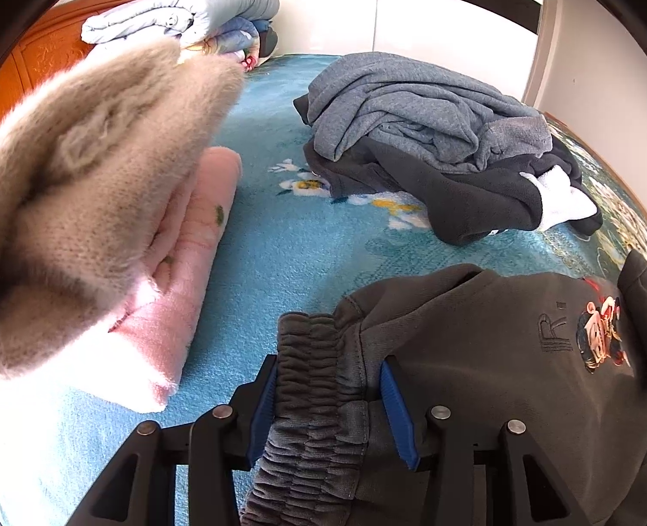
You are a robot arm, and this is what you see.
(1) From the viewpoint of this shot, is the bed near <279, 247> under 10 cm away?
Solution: No
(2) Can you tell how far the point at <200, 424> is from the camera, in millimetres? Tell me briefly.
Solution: Measured from the camera, the point at <200, 424> is 64 mm away.
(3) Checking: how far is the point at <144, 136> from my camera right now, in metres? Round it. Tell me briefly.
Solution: Relative to the camera, the point at <144, 136> sits at a depth of 0.07 m.
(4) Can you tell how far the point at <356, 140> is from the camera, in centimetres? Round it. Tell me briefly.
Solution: The z-distance from the camera to the point at <356, 140> is 22 cm.
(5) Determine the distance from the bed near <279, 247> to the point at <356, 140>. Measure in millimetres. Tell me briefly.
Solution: As the crow flies, the bed near <279, 247> to the point at <356, 140> is 121 mm.
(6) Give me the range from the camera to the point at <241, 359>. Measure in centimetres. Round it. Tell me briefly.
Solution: The depth of the point at <241, 359> is 14 cm.
